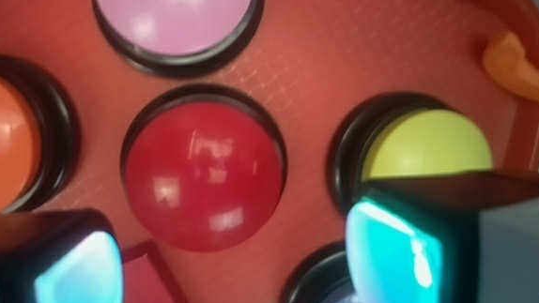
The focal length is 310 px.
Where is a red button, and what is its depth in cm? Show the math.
Position in the image: (203, 164)
Edge pixels: (123, 173), (284, 173)
Span in the image = 284 − 123 = 161 px
Physical span ≈ 7.2 cm
Distance = focal length × physical span ÷ span in the image = 310 × 7.2 ÷ 161 = 13.9 cm
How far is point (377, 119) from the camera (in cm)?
15.6
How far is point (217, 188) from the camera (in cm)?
13.4
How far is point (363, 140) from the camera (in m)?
0.153
